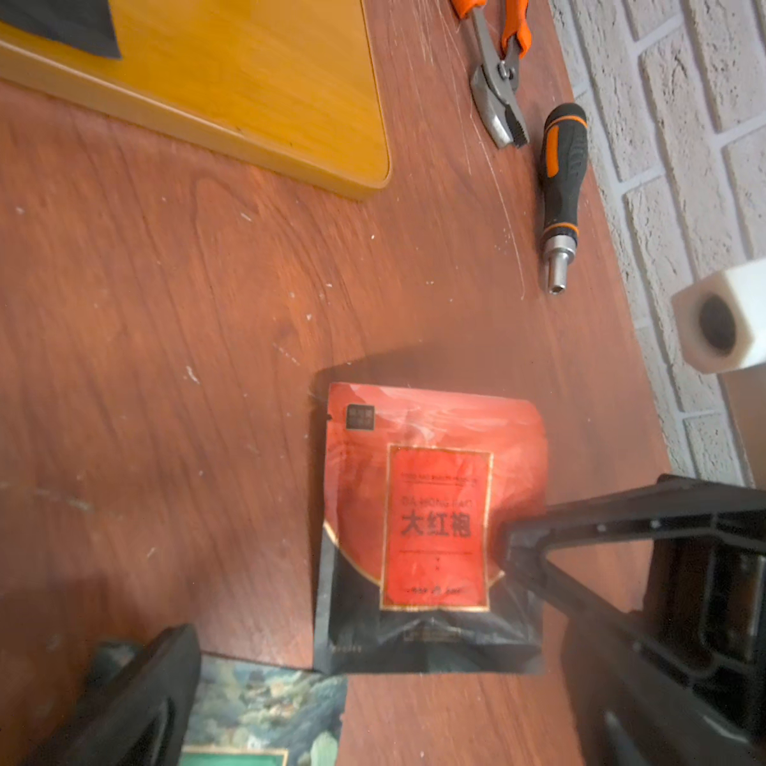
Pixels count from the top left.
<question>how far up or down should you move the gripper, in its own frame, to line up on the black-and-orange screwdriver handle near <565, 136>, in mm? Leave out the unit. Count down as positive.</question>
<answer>-104</answer>
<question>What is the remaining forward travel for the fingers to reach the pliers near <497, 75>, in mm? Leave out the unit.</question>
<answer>293</answer>
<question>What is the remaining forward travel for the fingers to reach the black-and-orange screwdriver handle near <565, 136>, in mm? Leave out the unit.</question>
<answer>305</answer>
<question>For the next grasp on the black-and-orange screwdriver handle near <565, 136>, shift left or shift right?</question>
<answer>right</answer>
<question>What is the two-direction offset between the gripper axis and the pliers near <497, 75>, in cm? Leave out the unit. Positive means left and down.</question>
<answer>(-7.8, -13.8)</answer>
